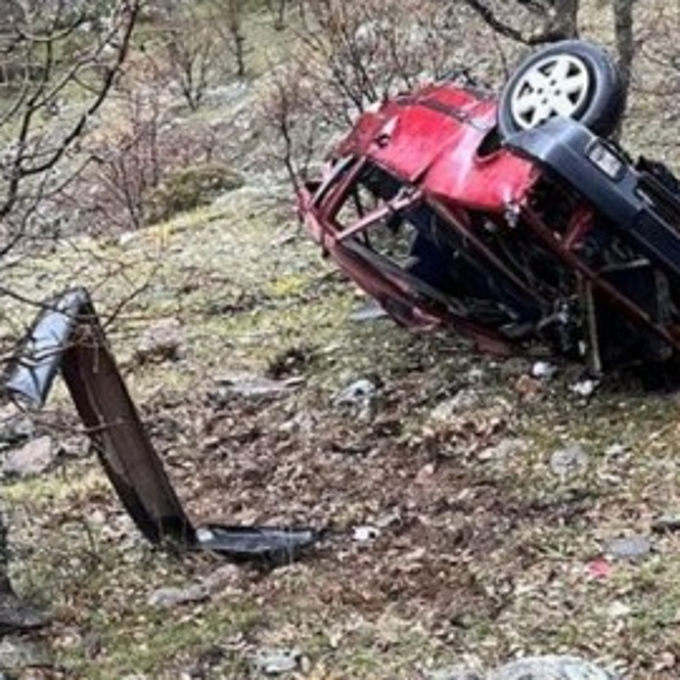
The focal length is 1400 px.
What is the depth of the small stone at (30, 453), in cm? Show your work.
Edge pixels: (3, 472), (57, 445)
Real span ≈ 39.0 cm
Apparent span = √((57 − 3)² + (472 − 445)²) = 60 px
Depth = focal length × real span ÷ apparent span = 1400 × 39.0 ÷ 60 = 910.0 cm
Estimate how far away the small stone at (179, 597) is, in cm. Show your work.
Edge pixels: (148, 599), (210, 593)
Real span ≈ 28.3 cm
Apparent span = √((210 − 148)² + (599 − 593)²) = 62 px
Depth = focal length × real span ÷ apparent span = 1400 × 28.3 ÷ 62 = 639.0 cm
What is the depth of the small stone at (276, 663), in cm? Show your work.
Edge pixels: (251, 662), (301, 662)
Real span ≈ 19.2 cm
Apparent span = 301 − 251 = 50 px
Depth = focal length × real span ÷ apparent span = 1400 × 19.2 ÷ 50 = 537.6 cm
